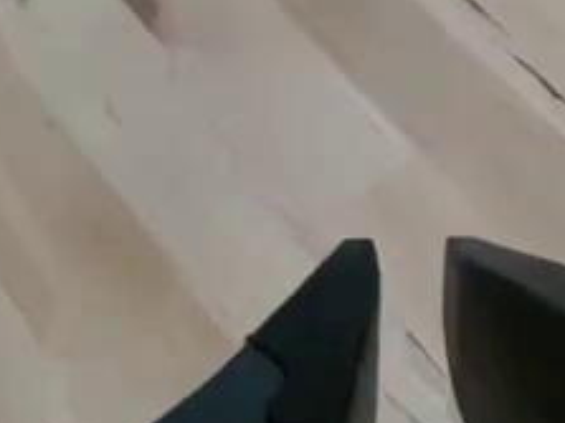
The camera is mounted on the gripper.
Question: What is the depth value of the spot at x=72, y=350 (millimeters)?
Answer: about 248 mm

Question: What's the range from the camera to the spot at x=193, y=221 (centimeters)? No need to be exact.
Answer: about 26 cm

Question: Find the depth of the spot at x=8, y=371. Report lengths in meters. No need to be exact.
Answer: about 0.25 m

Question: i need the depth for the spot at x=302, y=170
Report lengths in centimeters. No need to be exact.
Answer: about 27 cm

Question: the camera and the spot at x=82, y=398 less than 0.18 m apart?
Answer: no

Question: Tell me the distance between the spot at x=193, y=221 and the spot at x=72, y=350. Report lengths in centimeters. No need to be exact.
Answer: about 5 cm

